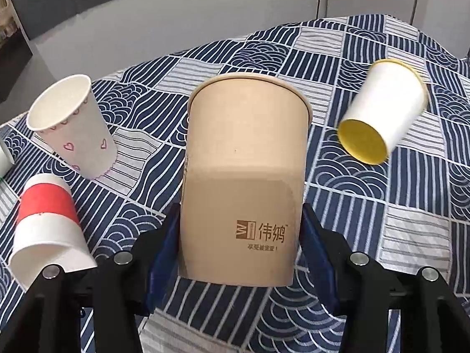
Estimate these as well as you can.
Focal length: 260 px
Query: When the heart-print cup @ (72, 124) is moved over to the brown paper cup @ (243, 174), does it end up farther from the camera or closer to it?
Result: Closer.
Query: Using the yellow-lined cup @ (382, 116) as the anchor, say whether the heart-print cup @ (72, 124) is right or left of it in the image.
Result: Left.
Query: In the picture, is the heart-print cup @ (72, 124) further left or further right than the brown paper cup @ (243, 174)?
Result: Left.
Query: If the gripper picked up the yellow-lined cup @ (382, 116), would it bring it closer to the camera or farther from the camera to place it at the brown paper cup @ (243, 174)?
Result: Closer.
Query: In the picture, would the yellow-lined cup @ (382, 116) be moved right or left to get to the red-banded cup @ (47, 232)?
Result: Left.
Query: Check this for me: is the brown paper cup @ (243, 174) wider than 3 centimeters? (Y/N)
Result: Y.
